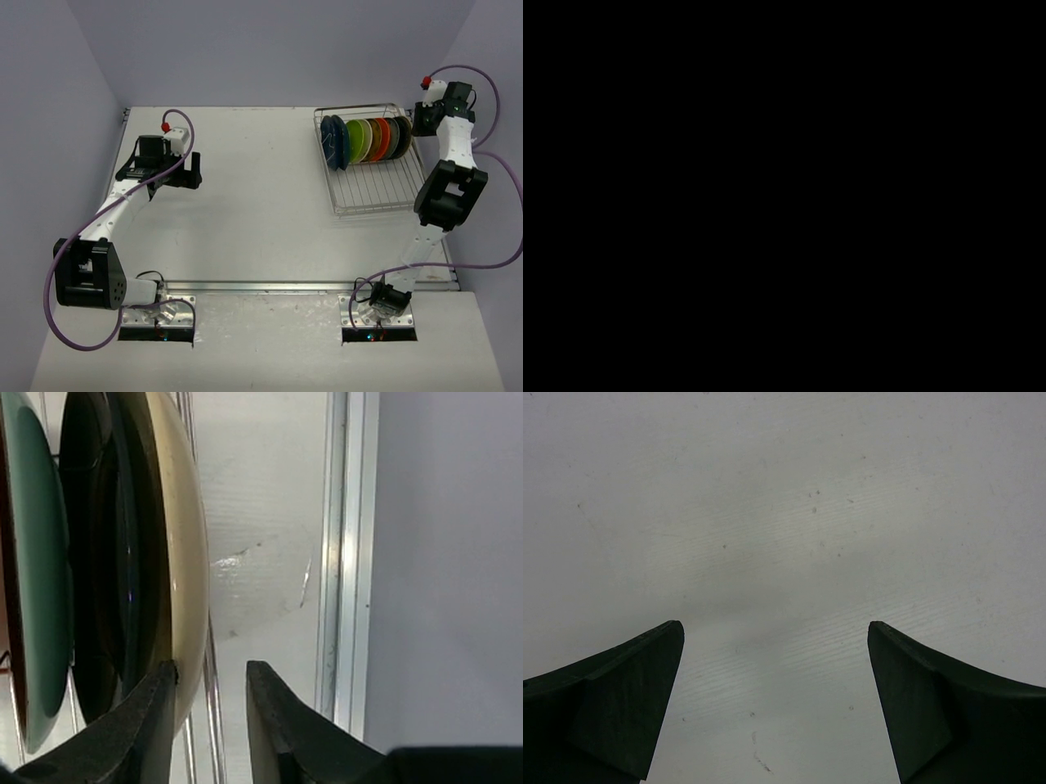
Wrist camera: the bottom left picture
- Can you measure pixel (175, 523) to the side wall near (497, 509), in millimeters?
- 161 mm
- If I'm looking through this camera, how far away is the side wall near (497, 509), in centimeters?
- 24.1 cm
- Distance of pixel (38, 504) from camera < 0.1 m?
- No
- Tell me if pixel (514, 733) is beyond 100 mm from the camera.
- Yes
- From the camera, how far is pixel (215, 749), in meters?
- 0.297 m
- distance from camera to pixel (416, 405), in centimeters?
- 30.2 cm
